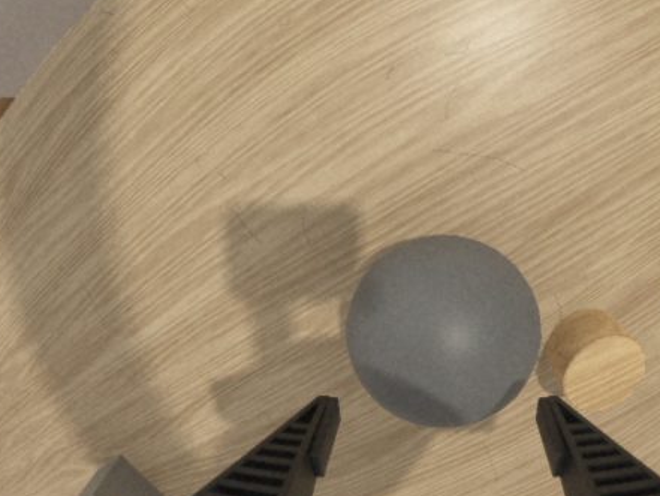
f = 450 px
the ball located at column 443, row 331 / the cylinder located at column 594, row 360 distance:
7.9 cm
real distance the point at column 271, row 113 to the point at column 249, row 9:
4.3 cm
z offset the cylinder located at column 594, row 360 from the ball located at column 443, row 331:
3.1 cm
